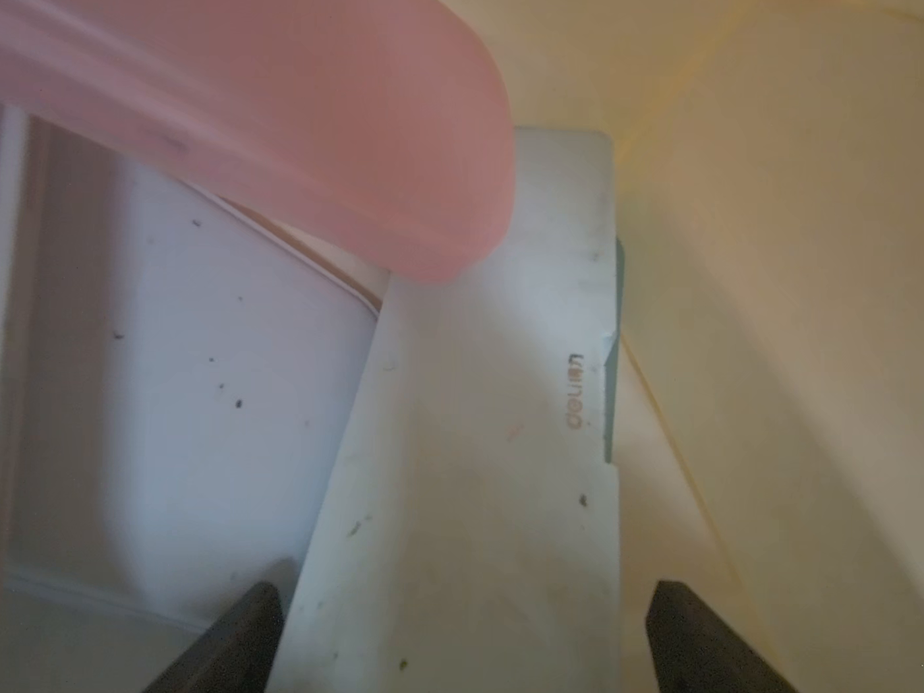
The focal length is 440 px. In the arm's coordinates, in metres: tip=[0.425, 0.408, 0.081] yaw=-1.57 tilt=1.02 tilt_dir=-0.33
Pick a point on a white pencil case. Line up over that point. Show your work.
White pencil case: pixel (466, 477)
Spot straight below the gripper: (467, 598)
Error right in the image ≈ -0.003 m
Error up in the image ≈ 0.022 m
Image right, in the arm's axes = (cos(yaw), sin(yaw)) = (cos(-1.57), sin(-1.57)) = (0.001, -1.000)
Image up, in the arm's axes = (-sin(yaw), cos(yaw)) = (1.000, 0.001)
Move = error right × image right + error up × image up = -0.003 × (0.001, -1.000) + 0.022 × (1.000, 0.001) = (0.022, 0.003) m
Goal = tip + move = (0.425, 0.408) + (0.022, 0.003) = (0.447, 0.411) m
Distance to move = √(0.022² + 0.003²) = 0.022 m
Lined up before moving (within 0.02 m)? 0.022 ≥ 0.02, so no
